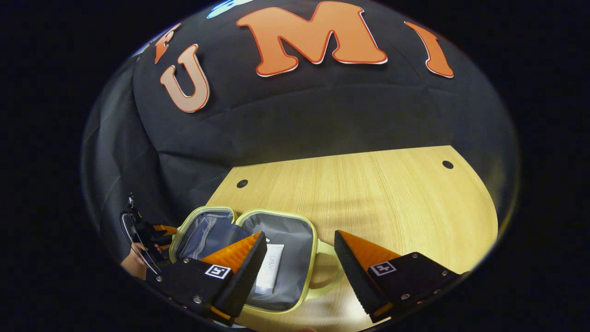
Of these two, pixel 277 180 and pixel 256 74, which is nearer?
pixel 256 74

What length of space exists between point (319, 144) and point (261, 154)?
0.784ft

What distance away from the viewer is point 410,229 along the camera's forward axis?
0.26 m

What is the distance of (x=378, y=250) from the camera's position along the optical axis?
0.09 meters

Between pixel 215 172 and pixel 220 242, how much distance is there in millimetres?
476

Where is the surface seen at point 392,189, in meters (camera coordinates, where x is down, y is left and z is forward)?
(0.064, -0.291, 0.379)

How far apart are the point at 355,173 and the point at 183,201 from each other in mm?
948

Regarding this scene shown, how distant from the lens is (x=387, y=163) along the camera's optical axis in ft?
1.54

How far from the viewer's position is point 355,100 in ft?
1.18

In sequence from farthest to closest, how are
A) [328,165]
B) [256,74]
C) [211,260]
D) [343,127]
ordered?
1. [328,165]
2. [343,127]
3. [256,74]
4. [211,260]

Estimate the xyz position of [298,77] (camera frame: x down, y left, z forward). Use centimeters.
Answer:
(-28.2, -0.7, 32.6)

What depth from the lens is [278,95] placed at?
0.38 m

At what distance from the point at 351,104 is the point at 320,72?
0.14 meters

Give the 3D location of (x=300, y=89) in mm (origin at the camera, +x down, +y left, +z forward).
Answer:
(-255, -12, 357)

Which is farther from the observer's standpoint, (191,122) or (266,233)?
(191,122)

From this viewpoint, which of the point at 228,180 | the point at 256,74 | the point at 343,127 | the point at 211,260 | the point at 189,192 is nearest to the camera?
the point at 211,260

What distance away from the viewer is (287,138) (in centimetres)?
51.2

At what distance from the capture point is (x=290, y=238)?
0.33m

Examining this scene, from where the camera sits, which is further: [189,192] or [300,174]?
[189,192]

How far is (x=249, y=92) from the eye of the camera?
0.37 metres

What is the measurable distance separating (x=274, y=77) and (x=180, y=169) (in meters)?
0.71

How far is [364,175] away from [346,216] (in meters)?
0.18

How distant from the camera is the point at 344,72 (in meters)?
0.29
